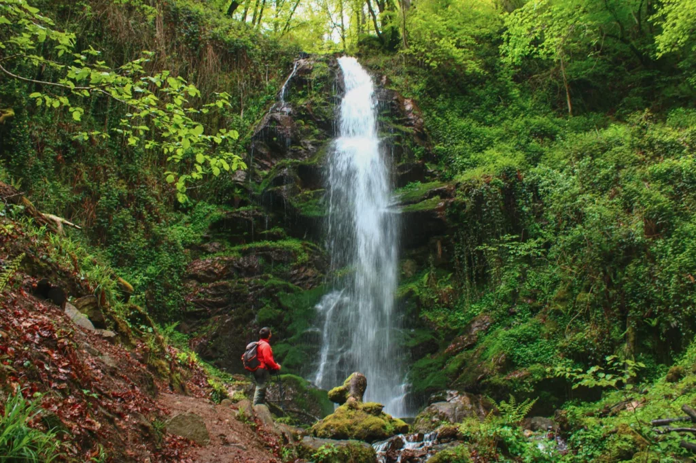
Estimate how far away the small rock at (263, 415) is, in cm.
629.3
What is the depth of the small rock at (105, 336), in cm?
478.5
